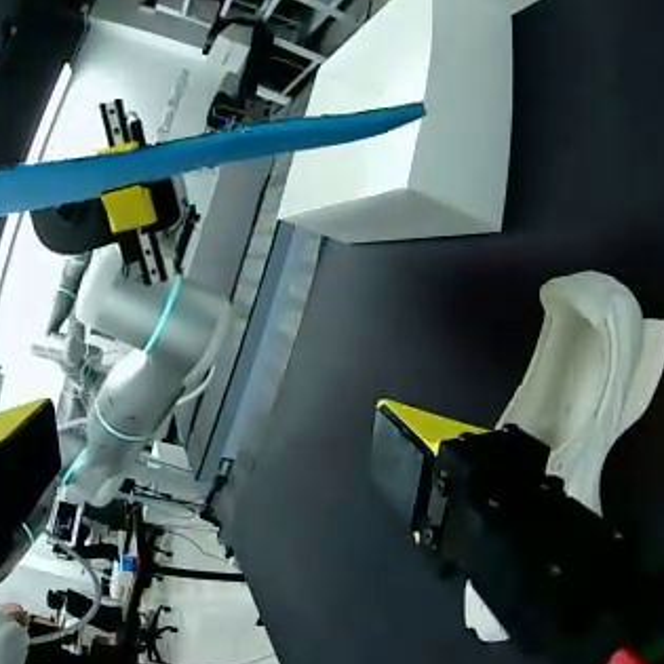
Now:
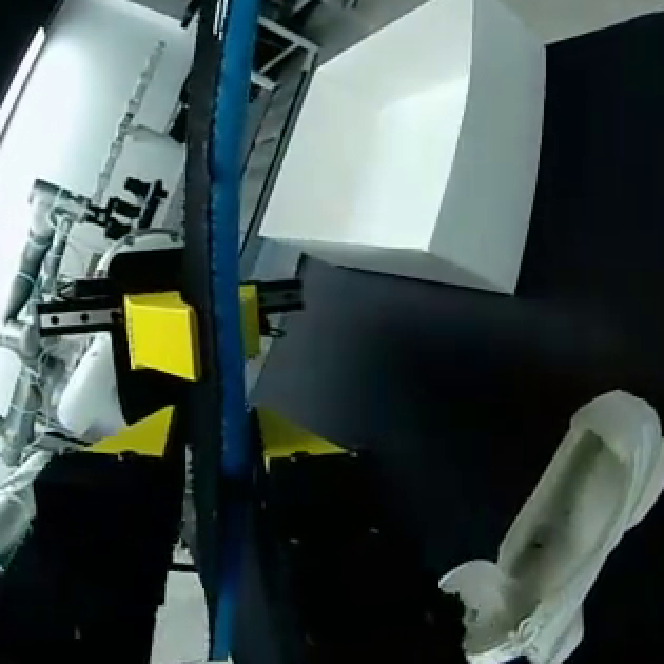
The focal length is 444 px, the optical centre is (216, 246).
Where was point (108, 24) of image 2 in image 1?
[131, 56]
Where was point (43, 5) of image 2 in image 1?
[67, 41]
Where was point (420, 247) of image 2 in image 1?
[402, 185]
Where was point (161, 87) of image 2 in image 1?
[188, 113]
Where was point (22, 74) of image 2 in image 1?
[51, 110]
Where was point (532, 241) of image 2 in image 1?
[512, 181]
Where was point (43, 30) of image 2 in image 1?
[68, 66]
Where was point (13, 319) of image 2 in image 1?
[55, 331]
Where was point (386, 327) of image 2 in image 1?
[397, 286]
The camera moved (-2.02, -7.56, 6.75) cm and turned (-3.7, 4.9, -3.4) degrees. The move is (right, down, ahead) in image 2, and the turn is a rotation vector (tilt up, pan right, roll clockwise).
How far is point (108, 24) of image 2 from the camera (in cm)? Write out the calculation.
Same point in image 1: (131, 56)
Lens distortion: too large to triangulate
Depth by eye ≈ 442.9 cm
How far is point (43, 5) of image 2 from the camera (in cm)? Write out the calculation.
Same point in image 1: (67, 41)
Lens distortion: too large to triangulate
Depth by eye ≈ 416.8 cm
